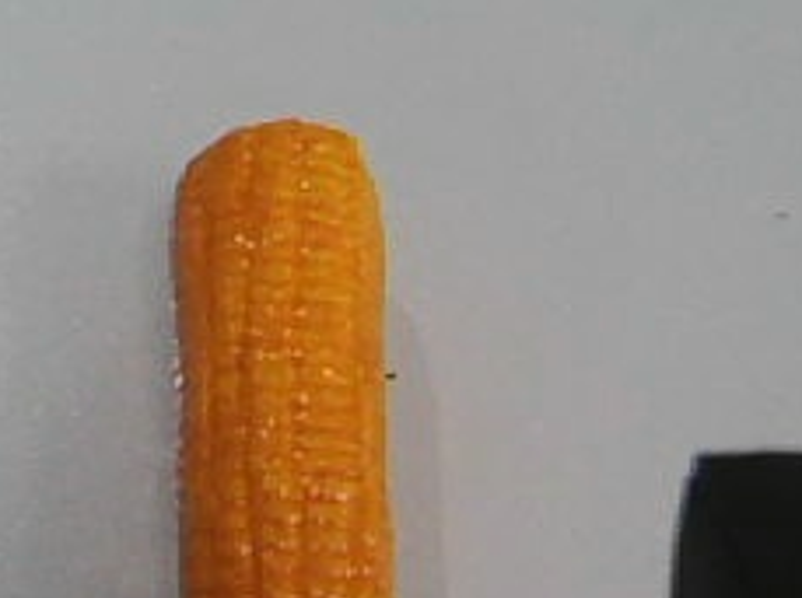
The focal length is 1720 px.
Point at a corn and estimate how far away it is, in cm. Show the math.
Position in the image: (281, 250)
Opposite edges: (184, 469), (383, 464)
Apparent span = √((383 - 184)² + (469 - 464)²) = 199 px
True span ≈ 3.7 cm
Depth = focal length × true span / apparent span = 1720 × 3.7 / 199 = 32.0 cm
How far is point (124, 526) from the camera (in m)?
0.35
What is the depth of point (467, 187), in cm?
40.0
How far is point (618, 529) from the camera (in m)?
0.35
